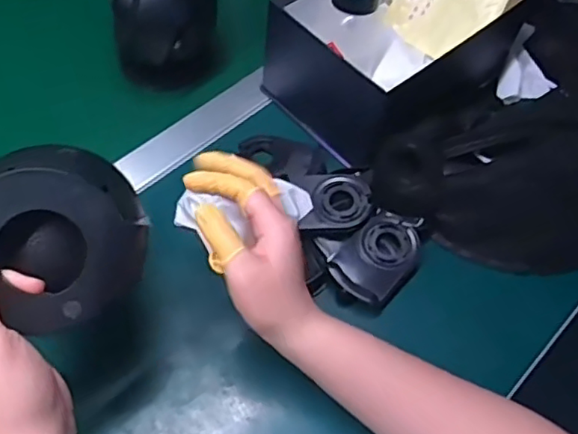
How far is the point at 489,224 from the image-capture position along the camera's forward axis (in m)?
0.527

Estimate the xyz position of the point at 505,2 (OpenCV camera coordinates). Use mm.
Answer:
(204, -202, 568)

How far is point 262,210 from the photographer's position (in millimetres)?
402

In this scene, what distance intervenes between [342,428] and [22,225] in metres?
0.262

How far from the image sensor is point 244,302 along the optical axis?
39.0cm

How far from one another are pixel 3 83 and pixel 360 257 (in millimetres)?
598

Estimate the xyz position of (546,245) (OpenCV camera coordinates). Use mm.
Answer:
(224, 24, 525)

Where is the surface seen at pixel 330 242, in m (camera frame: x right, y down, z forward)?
(0.035, 0.022, 0.513)

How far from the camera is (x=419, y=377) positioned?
1.351 ft

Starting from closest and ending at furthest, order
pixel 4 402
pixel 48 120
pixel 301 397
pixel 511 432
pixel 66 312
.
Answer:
pixel 4 402
pixel 66 312
pixel 511 432
pixel 301 397
pixel 48 120

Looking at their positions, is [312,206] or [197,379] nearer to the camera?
[197,379]

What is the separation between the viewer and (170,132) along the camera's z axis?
60.2 centimetres

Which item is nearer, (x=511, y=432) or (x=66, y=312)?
(x=66, y=312)

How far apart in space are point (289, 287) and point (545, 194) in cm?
26.2

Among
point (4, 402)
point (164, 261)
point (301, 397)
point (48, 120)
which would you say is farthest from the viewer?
point (48, 120)

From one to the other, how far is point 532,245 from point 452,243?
0.068m

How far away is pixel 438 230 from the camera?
1.751 feet

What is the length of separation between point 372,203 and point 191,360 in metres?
0.201

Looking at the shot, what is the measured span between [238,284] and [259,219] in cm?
4.7

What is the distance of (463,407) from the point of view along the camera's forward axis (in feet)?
1.324

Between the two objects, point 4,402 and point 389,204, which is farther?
point 389,204

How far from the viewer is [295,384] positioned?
0.452 m

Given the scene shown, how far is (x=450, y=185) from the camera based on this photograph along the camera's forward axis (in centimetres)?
52.0
